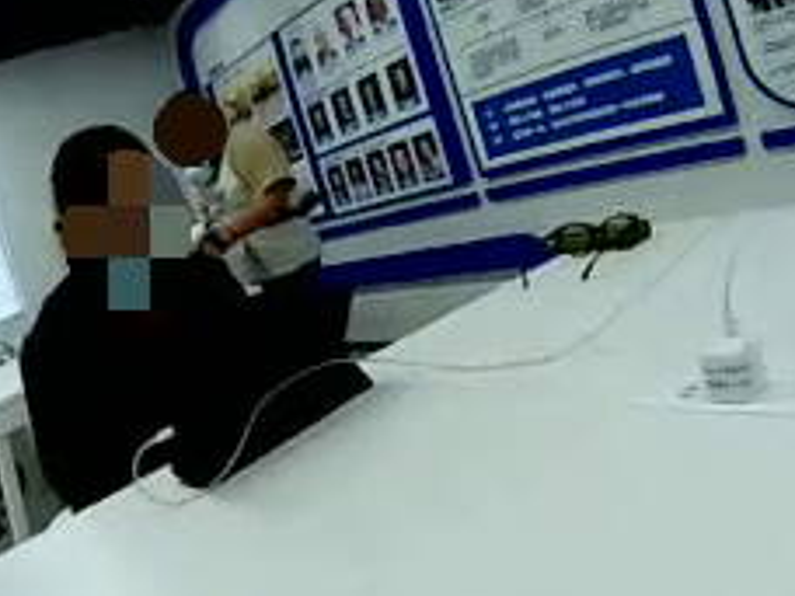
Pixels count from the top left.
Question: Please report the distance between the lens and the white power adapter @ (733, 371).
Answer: about 46.3 centimetres

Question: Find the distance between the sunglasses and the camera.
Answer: about 112.1 centimetres

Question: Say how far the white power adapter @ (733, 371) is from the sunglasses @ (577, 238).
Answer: about 67.6 centimetres

